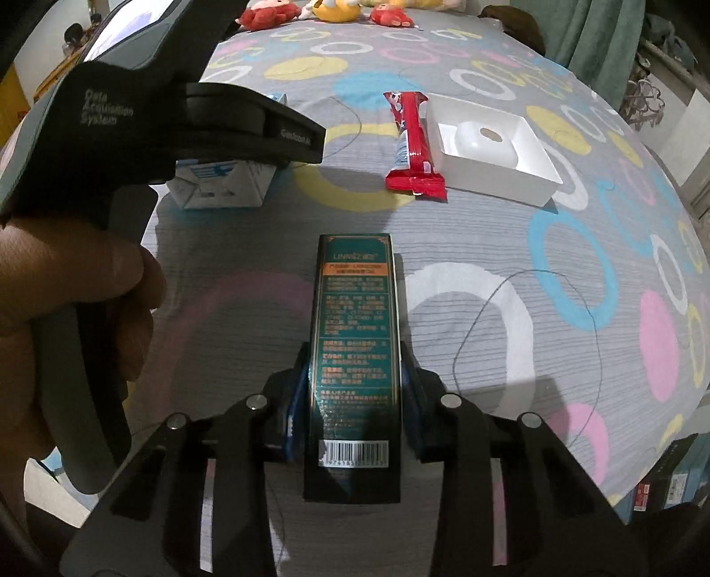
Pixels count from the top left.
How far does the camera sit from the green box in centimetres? The depth is 9.8 centimetres.
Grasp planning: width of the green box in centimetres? 3.3 centimetres, roughly.
